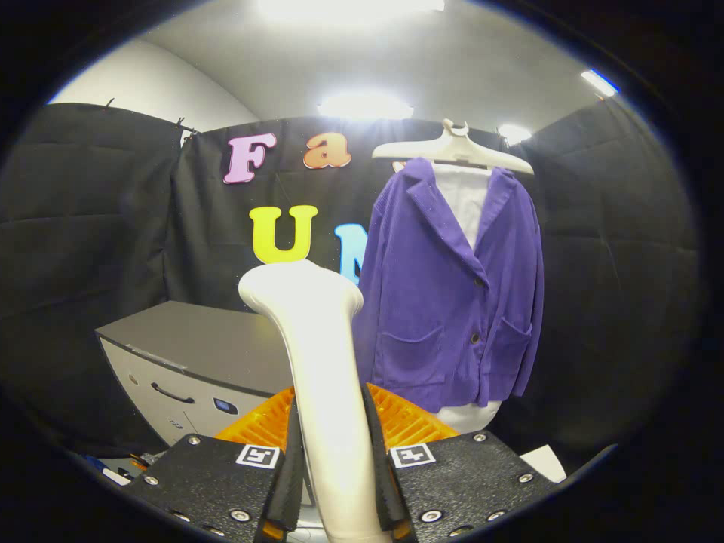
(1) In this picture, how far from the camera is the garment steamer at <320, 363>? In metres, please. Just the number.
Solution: 0.117
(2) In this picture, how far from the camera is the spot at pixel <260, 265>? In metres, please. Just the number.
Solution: 1.010
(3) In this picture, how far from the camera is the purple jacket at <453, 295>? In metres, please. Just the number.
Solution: 0.443
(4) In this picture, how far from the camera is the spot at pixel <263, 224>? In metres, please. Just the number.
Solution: 1.013
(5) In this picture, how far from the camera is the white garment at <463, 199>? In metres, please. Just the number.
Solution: 0.452
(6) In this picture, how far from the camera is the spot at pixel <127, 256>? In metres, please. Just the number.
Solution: 0.677
